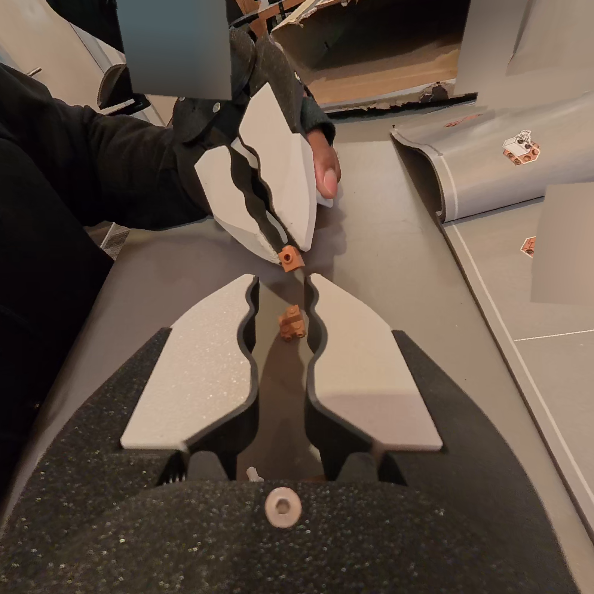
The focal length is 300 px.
depth of the spot at x=118, y=300: 0.280 m
the spot at x=156, y=147 depth estimate: 0.289 m
camera depth of the spot at x=574, y=156: 0.175 m
depth separation the spot at x=267, y=50 to the spot at x=20, y=193: 0.073 m
